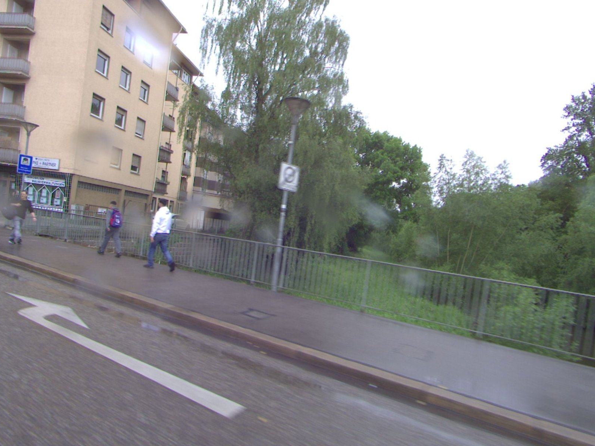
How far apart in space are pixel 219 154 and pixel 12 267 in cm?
1941

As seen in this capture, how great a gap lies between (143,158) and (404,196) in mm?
41747

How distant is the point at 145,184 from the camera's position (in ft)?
102

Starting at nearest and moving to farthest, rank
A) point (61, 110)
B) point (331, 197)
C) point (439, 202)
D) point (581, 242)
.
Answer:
point (331, 197) < point (61, 110) < point (439, 202) < point (581, 242)

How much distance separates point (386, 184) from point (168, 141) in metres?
35.0

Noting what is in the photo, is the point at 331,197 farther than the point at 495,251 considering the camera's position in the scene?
No

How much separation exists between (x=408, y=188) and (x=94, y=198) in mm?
55683

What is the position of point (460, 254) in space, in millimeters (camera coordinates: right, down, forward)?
(15322, 2825, 35148)

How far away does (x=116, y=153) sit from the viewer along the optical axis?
89.5ft

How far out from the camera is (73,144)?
2323cm

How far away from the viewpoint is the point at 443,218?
1429 inches

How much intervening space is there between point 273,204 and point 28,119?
17.2 meters

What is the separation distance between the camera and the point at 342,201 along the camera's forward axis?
21.3m

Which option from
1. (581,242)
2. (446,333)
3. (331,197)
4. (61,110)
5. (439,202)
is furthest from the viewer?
(581,242)

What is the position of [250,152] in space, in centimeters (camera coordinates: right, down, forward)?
(-338, -492, 2659)

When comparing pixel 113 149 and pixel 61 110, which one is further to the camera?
pixel 113 149

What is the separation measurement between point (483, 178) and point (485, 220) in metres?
6.87

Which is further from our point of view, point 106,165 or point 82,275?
point 106,165

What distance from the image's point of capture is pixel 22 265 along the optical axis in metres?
7.98

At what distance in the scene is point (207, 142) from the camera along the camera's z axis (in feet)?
83.9

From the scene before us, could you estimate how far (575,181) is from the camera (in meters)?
65.4

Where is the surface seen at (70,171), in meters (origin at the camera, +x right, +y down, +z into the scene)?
(-14.67, -3.22, 23.21)

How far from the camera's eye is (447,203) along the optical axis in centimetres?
3914
